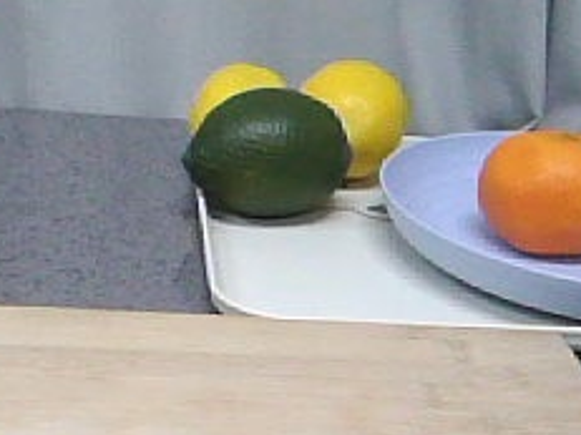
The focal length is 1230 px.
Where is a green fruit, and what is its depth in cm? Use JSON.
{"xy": [265, 157], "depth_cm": 62.3}
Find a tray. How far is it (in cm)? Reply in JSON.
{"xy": [338, 265], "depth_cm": 61.9}
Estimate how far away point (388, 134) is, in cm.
70.4
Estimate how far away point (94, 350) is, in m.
0.483
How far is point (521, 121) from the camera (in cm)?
83.4
